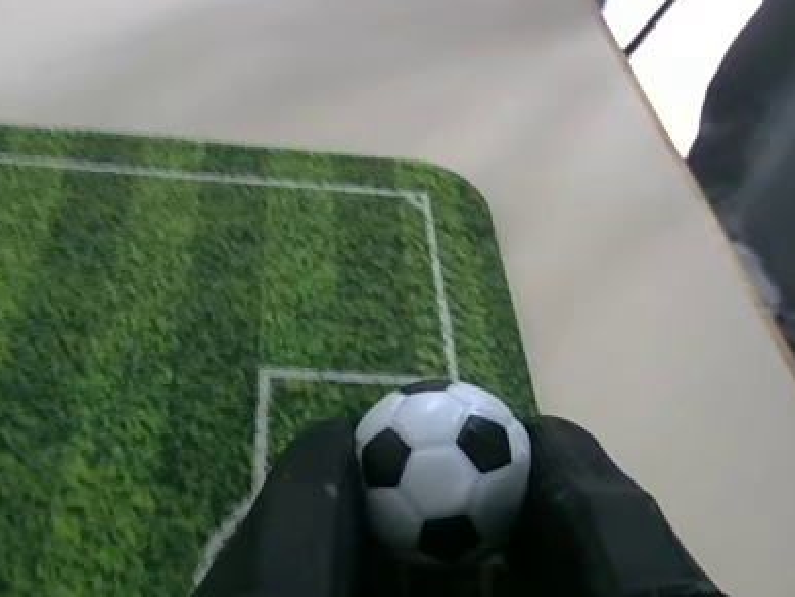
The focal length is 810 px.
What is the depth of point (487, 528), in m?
0.086
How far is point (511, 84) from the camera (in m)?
0.210
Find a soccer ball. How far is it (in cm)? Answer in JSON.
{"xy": [438, 469], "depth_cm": 8.5}
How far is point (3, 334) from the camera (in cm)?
12.7
